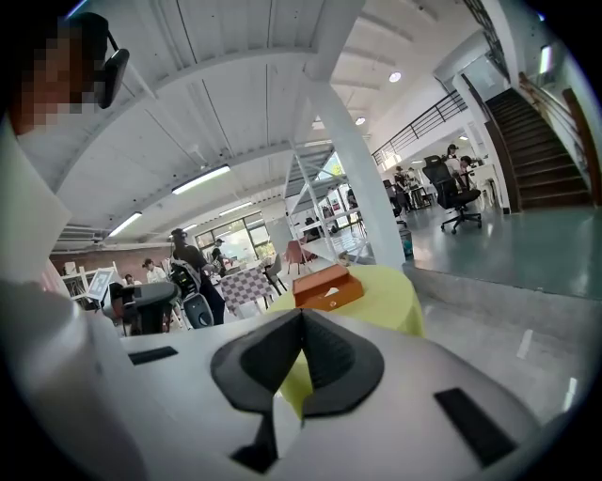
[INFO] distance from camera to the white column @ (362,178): 4.2 feet
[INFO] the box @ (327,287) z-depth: 1.8 feet
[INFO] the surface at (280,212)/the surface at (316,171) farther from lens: The surface at (280,212)
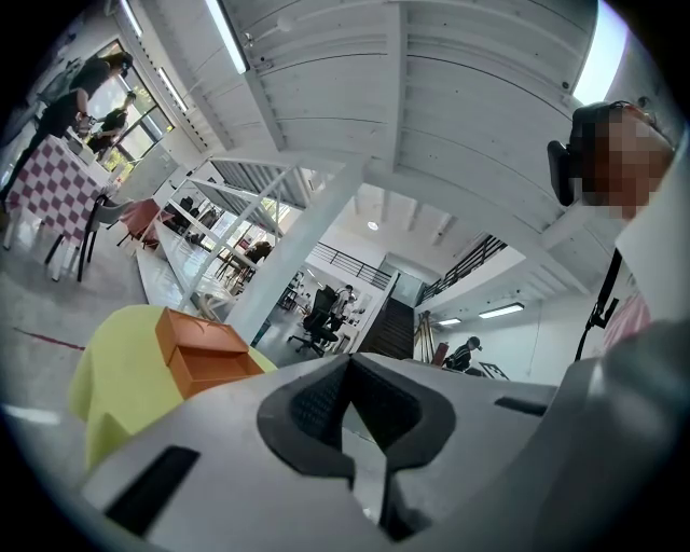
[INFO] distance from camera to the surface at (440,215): 19.1 feet
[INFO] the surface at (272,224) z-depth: 5.1 feet
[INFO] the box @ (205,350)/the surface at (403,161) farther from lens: The surface at (403,161)
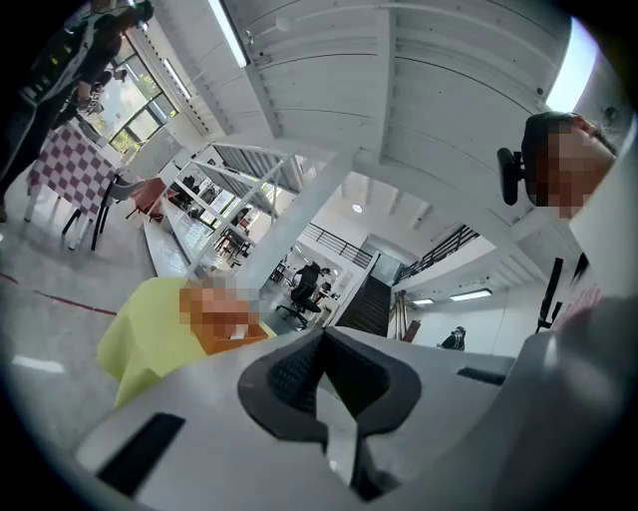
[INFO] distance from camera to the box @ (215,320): 1.3 feet
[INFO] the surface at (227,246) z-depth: 14.1 feet
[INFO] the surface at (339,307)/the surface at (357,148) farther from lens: The surface at (339,307)
